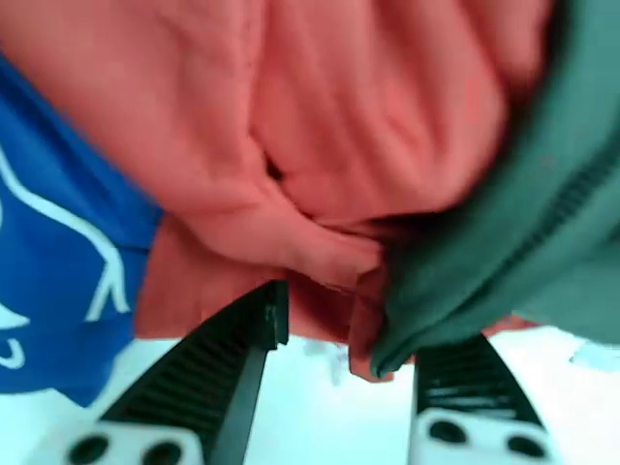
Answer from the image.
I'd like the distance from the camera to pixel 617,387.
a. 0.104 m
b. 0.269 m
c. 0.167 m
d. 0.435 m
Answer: c
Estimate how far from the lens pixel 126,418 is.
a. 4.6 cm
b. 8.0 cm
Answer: b
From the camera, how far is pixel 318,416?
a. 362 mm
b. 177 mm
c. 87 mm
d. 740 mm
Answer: b
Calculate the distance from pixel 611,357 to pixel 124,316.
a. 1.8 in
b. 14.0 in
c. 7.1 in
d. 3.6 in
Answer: c
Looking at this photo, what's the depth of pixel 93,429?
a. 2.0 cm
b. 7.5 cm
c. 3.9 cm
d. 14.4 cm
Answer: b
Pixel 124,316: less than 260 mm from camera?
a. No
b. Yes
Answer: b
